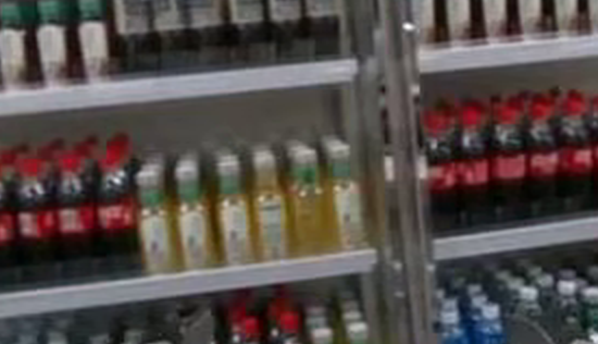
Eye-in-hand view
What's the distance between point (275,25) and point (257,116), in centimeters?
The distance is about 32.7 cm.
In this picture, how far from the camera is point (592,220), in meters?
About 1.376 m from the camera.
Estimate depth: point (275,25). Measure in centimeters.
About 133.6 cm.
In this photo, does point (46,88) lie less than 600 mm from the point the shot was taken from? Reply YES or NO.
NO
